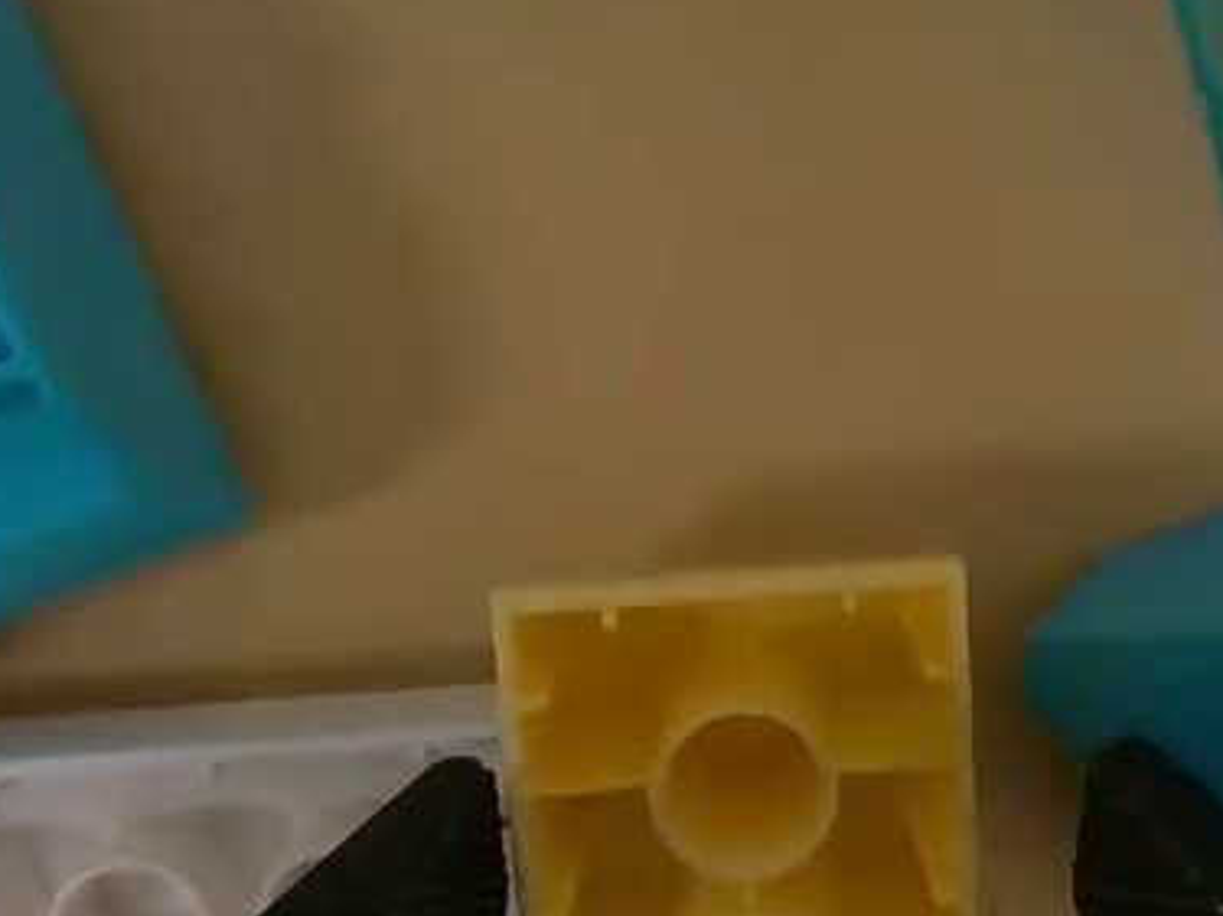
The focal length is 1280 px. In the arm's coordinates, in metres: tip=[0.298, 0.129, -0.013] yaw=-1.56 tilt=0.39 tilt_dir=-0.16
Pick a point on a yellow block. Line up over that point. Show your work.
Yellow block: at (745, 849)
Going straight down, the gripper lands at: (797, 819)
Error right in the image ~ -0.004 m
Error up in the image ~ 0.005 m (measured in the arm's xy plane; from this camera angle, the point appears below the landing spot)
Image right, in the arm's axes = (cos(yaw), sin(yaw)) = (cos(-1.56), sin(-1.56)) = (0.011, -1.000)
Image up, in the arm's axes = (-sin(yaw), cos(yaw)) = (1.000, 0.011)
Move = error right * image right + error up * image up = -0.004 * (0.011, -1.000) + 0.005 * (1.000, 0.011) = (0.005, 0.004) m
Goal = tip + move = (0.298, 0.129) + (0.005, 0.004) = (0.303, 0.133) m
Length of the move = sqrt(0.005**2 + 0.004**2) = 0.006 m
Lined up already (within 0.02 m)? 0.006 < 0.02, so yes
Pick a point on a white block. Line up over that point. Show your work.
White block: at (141, 898)
Going straight down, the gripper lands at: (797, 819)
Error right in the image ~ -0.052 m
Error up in the image ~ -0.009 m
Image right, in the arm's axes = (cos(yaw), sin(yaw)) = (cos(-1.56), sin(-1.56)) = (0.011, -1.000)
Image up, in the arm's axes = (-sin(yaw), cos(yaw)) = (1.000, 0.011)
Move = error right * image right + error up * image up = -0.052 * (0.011, -1.000) + (-0.009) * (1.000, 0.011) = (-0.010, 0.052) m
Goal = tip + move = (0.298, 0.129) + (-0.010, 0.052) = (0.288, 0.181) m
Length of the move = sqrt((-0.010)**2 + 0.052**2) = 0.053 m
Lined up already (within 0.02 m)? 0.053 >= 0.02, so no
